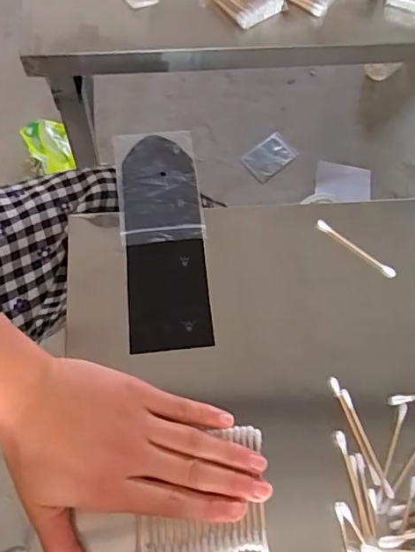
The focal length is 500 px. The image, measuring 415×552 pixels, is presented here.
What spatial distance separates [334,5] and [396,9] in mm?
66

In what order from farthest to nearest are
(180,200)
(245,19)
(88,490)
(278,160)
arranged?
(278,160), (245,19), (180,200), (88,490)

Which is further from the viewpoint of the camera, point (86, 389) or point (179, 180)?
point (179, 180)

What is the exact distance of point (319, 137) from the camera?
3.395 feet

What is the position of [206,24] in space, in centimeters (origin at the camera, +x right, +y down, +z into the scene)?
(-0.1, -26.1, 49.8)

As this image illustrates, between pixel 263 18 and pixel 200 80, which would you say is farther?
pixel 200 80

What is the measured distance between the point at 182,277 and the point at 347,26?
0.342 m

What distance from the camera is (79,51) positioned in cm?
46.5

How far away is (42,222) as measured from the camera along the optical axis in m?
0.408

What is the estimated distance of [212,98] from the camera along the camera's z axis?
102.9 cm

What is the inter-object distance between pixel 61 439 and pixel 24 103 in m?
0.814

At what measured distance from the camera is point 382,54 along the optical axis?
0.516 meters

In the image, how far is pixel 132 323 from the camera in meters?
0.373

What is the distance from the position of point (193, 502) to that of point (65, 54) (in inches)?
15.83

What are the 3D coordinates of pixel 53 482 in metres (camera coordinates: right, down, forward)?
(-0.093, 0.123, 0.313)

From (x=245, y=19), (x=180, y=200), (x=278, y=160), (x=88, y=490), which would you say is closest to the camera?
(x=88, y=490)

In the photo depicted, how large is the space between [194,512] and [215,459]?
3.3 centimetres

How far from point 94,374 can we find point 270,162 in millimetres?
755

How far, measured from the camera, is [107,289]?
0.725m

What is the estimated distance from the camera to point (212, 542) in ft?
1.078

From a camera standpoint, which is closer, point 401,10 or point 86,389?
point 86,389

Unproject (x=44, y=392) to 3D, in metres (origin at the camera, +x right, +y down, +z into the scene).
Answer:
(-0.100, 0.071, 0.315)

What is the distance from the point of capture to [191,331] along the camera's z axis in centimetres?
37.1
